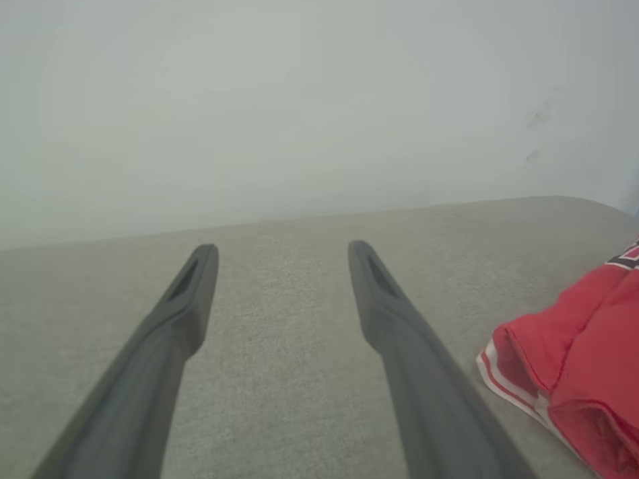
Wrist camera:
Depth check: is pixel column 265, row 180 in front of the garment at column 629, row 346 from the camera's point of view?
no
I'd like the distance from the camera to pixel column 610, row 273. Reply in plain English.
Around 253 mm.
Taking 300 mm as the threshold, is pixel column 71, row 30 beyond it from the camera?
yes
What is the distance between pixel column 83, row 124 and the garment at column 629, row 346, measured point to point? Reply in plain English.
Close to 634 mm.
Tell me the distance from the viewpoint to pixel column 541, row 68. Reply in plain English.
Approximately 659 mm.
Work out how far pixel column 472, row 58 is from the camera's viewpoint. Reply in plain English.
About 602 mm.
between pixel column 39, row 452 and pixel column 83, row 124 which is further from camera
Reply in plain English.
Pixel column 83, row 124 lies farther out.
Could you tell me how far apart pixel column 472, row 58 and pixel column 39, row 452 really are? Reply in plain English.
roughly 762 mm
